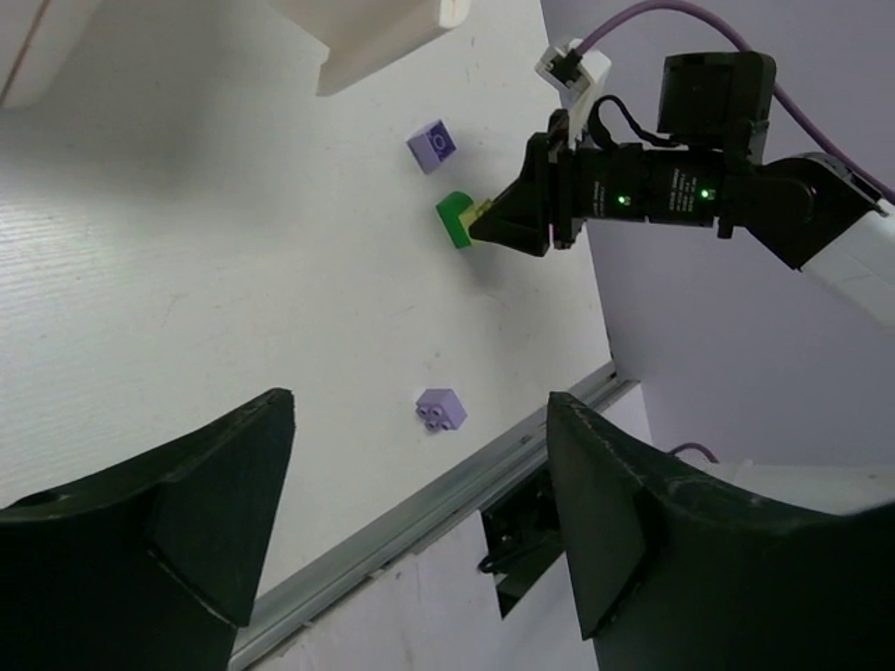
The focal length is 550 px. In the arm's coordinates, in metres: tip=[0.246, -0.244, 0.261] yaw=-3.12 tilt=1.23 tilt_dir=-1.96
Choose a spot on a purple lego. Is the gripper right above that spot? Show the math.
Purple lego: at (439, 406)
Where the gripper would land: (107, 414)
Gap right in the image ≈ 0.247 m
Gap up in the image ≈ 0.014 m
Image right, in the arm's axes = (cos(yaw), sin(yaw)) = (cos(-3.12), sin(-3.12)) = (-1.000, -0.022)
Image up, in the arm's axes = (-sin(yaw), cos(yaw)) = (0.022, -1.000)
Move = gap right × image right + gap up × image up = 0.247 × (-1.000, -0.022) + 0.014 × (0.022, -1.000) = (-0.247, -0.019) m
New position = tip + move = (0.246, -0.244) + (-0.247, -0.019) = (-0.001, -0.263) m
Distance to move = √((-0.247)² + (-0.019)²) = 0.248 m
Lined up (within 0.02 m)? 0.248 ≥ 0.02, so no
